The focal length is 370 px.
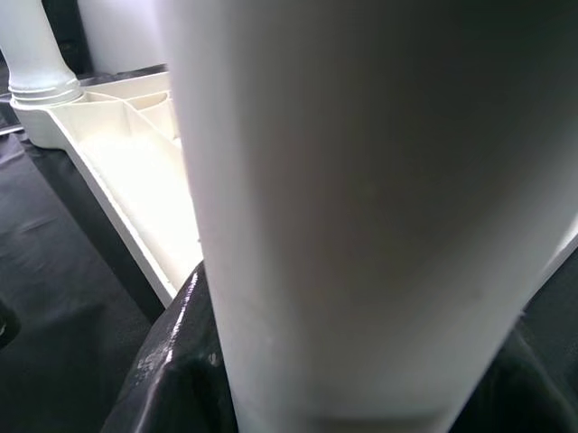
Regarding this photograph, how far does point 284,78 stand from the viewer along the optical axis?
0.143 ft

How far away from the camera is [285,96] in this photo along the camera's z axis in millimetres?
44

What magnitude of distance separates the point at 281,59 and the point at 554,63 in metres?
0.030

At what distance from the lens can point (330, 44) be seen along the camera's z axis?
0.134ft

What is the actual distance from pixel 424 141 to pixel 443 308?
2.7cm

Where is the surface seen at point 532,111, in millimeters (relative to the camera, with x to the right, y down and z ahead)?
(28, -12, 42)

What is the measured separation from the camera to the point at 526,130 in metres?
0.043

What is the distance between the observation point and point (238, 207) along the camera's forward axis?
0.054 m

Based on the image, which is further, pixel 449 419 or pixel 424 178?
pixel 449 419

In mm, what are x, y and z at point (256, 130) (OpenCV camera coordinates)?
(-4, -11, 47)

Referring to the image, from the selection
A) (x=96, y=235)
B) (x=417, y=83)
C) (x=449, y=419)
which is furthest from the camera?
(x=96, y=235)

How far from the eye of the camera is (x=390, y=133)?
0.044 metres

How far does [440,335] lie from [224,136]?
0.149 ft

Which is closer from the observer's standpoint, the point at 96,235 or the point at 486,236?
the point at 486,236

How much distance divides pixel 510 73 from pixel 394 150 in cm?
1.5

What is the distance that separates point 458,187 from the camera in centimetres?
4.6

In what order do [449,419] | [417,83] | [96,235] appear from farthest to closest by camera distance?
1. [96,235]
2. [449,419]
3. [417,83]

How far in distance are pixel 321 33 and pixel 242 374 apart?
0.052 metres

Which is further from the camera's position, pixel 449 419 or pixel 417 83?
pixel 449 419

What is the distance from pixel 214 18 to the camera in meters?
0.044

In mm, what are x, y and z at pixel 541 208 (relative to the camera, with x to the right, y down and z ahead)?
(35, -1, 50)

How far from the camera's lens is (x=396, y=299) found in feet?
0.179
